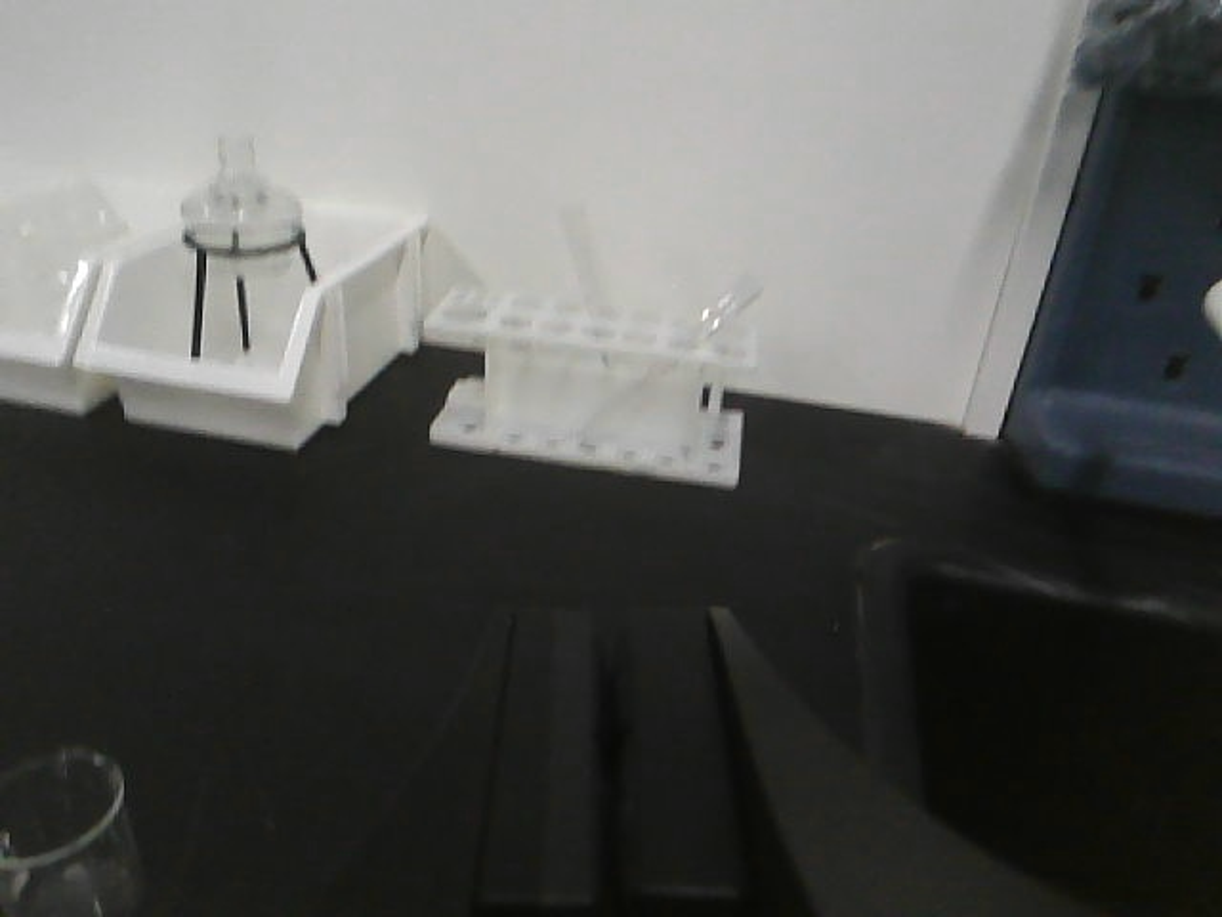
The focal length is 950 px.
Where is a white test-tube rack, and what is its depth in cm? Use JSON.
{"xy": [613, 392], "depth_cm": 64.8}
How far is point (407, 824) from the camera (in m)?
0.078
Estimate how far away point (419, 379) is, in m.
0.747
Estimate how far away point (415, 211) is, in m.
0.767
